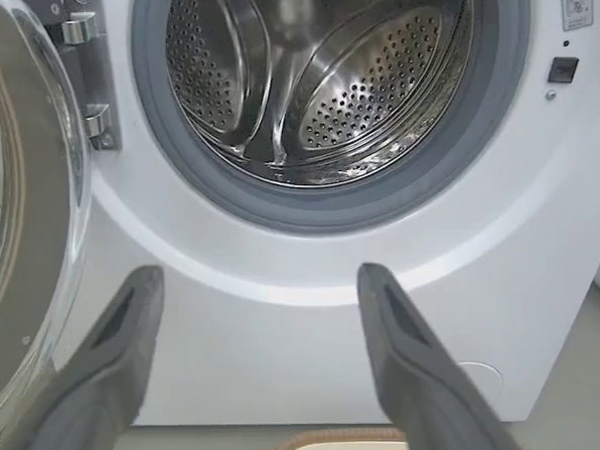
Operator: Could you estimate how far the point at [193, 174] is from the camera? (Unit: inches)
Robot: 18.8 inches, roughly.
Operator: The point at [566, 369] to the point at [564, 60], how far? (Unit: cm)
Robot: It's about 55.2 centimeters.
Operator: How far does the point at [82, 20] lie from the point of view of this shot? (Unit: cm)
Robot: I'd say 39.0 centimeters.
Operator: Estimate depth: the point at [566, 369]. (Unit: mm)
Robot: That's 798 millimeters.
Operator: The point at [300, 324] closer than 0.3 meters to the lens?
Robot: No
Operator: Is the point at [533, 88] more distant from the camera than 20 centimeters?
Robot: Yes
